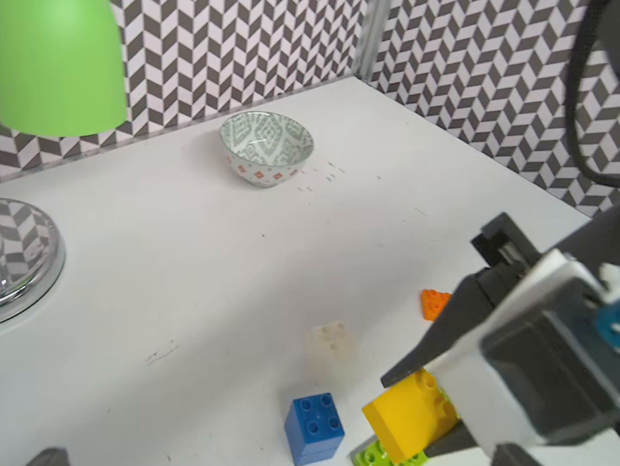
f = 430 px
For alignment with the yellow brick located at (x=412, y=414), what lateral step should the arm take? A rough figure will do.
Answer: About 8 cm to the right, I think.
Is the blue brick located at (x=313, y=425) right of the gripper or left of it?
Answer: Should be right.
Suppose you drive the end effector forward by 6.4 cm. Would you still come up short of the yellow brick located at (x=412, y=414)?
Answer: Yes.
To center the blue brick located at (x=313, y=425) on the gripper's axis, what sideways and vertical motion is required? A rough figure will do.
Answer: Move 4 cm to the right and 18 cm down.
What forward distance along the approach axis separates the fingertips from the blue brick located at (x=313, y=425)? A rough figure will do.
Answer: It's 15 cm.
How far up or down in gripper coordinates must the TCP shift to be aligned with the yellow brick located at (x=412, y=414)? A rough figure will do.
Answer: Move 11 cm down.
